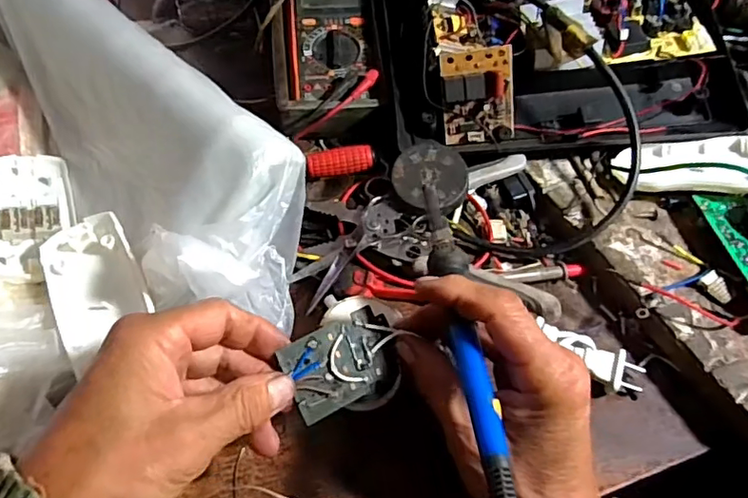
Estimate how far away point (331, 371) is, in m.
0.30
